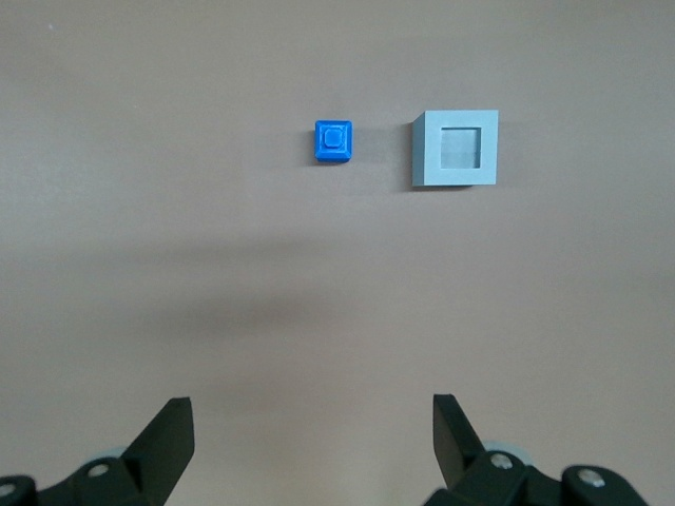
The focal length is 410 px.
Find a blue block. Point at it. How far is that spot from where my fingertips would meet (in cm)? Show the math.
Where the fingertips would meet: at (316, 393), depth ≈ 15.5 cm
Blue block: at (454, 141), depth ≈ 50.9 cm
Ahead = object depth - fingertip depth = 50.9 - 15.5 = 35.4 cm
Right of the fingertips ≈ 15.0 cm
Down from the fingertips ≈ -19.4 cm
Distance = sqrt(ahead^2 + right^2 + down^2) = sqrt(35.4^2 + 15.0^2 + (-19.4)^2) = 43.1 cm
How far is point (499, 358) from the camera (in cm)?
61.5
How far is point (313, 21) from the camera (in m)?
0.549
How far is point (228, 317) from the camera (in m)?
0.597
